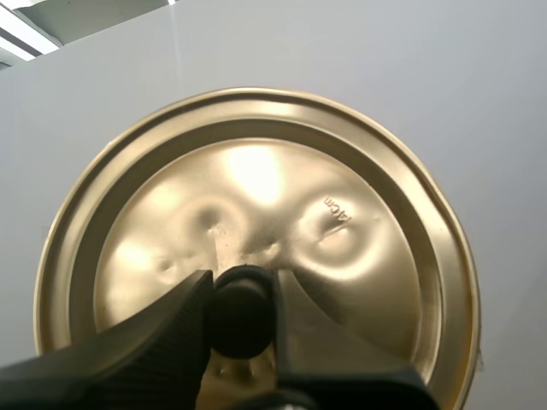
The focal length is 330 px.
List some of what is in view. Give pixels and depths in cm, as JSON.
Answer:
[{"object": "black knob", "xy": [239, 319], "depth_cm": 11.9}]

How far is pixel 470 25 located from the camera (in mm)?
290

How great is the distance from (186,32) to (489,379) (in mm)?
390

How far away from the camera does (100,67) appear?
326 millimetres

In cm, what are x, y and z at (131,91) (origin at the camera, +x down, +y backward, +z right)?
(-10.8, -31.7, -14.3)

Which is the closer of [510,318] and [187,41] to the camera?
[510,318]

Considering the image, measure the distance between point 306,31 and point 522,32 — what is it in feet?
0.610

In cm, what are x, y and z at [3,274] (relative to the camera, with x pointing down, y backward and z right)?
(6.6, -30.7, -25.7)

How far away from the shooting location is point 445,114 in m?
0.279

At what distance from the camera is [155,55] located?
321 mm

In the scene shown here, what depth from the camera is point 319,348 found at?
6.7cm

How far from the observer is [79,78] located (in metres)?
0.327

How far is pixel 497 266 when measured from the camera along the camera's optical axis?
10.00 inches

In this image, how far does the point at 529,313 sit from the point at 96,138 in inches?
15.55

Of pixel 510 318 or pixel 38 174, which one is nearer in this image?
pixel 510 318

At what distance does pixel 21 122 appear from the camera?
1.074 ft

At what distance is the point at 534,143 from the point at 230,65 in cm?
26.9
